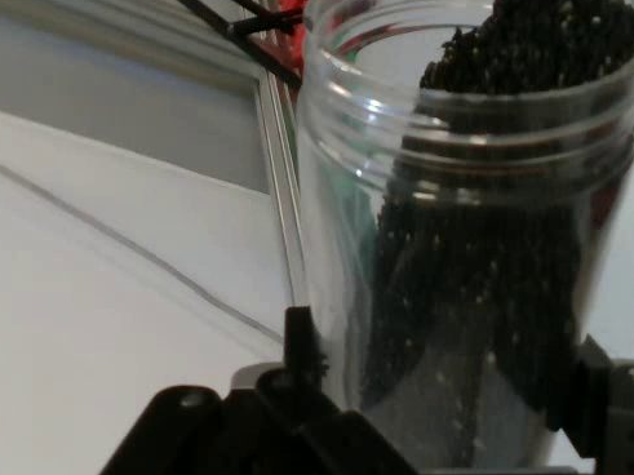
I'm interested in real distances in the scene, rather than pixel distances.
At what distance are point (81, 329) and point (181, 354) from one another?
0.099 meters

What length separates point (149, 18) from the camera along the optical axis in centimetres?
113.5

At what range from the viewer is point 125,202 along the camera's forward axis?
0.887 meters

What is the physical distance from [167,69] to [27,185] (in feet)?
1.289

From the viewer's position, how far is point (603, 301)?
446 millimetres

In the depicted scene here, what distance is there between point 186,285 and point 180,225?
0.314ft

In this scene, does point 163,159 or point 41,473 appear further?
point 163,159

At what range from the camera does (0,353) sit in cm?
67.5

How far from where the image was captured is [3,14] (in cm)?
103.7

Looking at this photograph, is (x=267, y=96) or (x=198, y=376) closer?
(x=198, y=376)

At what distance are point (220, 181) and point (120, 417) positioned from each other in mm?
402

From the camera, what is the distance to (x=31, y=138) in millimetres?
889

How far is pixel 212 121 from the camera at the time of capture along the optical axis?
3.666 ft

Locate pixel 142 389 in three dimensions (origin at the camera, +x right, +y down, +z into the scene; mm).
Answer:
(-160, 140, 719)

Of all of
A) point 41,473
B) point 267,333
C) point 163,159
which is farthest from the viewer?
point 163,159

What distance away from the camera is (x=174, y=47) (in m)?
1.166

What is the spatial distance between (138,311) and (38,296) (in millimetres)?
99

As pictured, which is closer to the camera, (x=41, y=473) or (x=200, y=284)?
(x=41, y=473)

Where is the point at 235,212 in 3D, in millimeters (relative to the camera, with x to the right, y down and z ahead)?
(-102, -32, 975)

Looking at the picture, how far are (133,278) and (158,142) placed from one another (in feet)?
0.862

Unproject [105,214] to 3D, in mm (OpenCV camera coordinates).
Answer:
(-234, -25, 855)

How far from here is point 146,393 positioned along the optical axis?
28.27 inches

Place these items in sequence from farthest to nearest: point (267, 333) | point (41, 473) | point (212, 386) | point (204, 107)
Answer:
1. point (204, 107)
2. point (267, 333)
3. point (212, 386)
4. point (41, 473)
